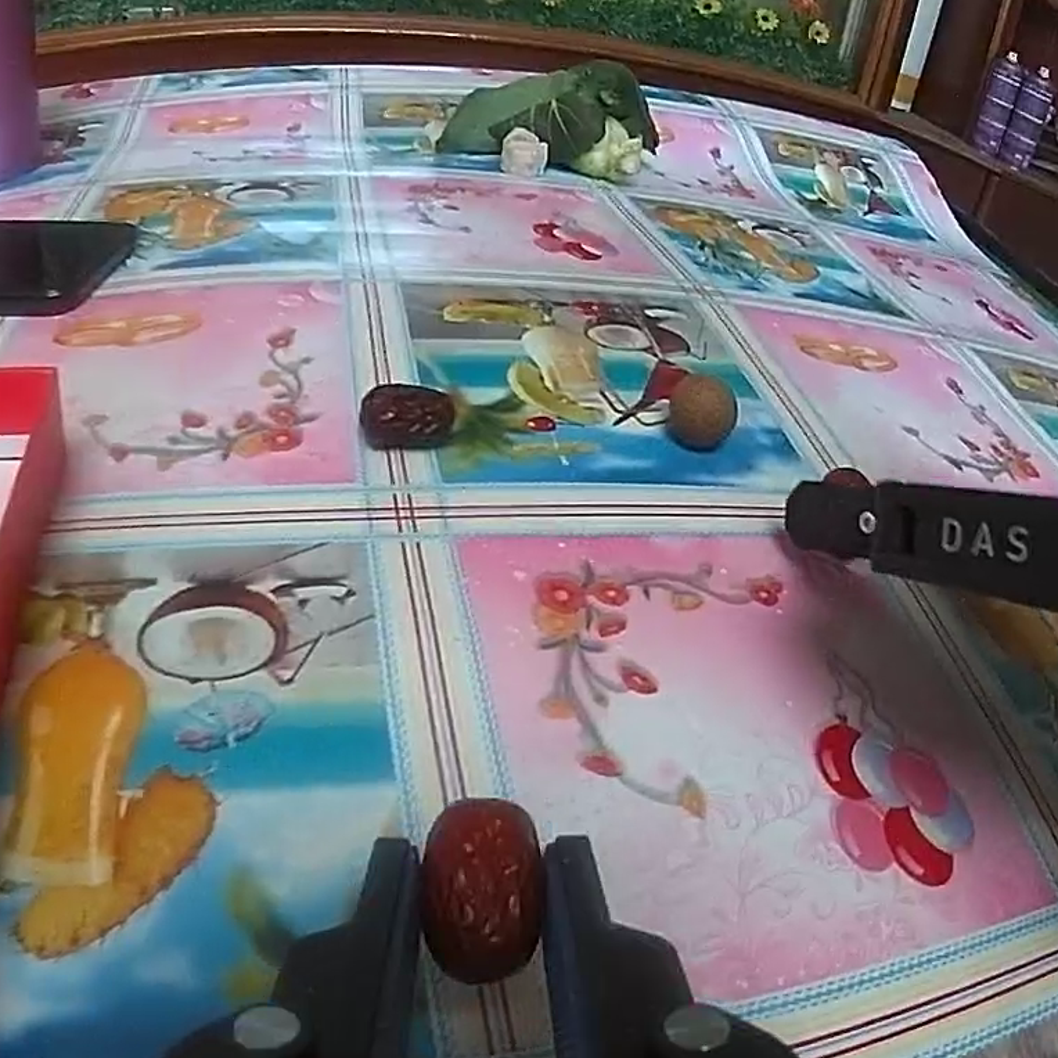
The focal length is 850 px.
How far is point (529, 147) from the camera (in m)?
0.426
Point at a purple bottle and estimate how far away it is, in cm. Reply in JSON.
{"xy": [1000, 86], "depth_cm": 105.8}
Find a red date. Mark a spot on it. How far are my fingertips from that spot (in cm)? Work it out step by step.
Where the fingertips would meet: at (474, 866), depth ≈ 13.1 cm
Red date: at (485, 855), depth ≈ 11.4 cm
Forward = object depth − fingertip depth = 11.4 − 13.1 = -1.7 cm
Right of the fingertips ≈ 0.1 cm
Down from the fingertips ≈ -0.6 cm
Straight-line distance = √(forward² + right² + down²) = √((-1.7)² + 0.1² + (-0.6)²) = 1.8 cm
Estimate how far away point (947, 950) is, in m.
0.147
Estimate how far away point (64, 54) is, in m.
0.915
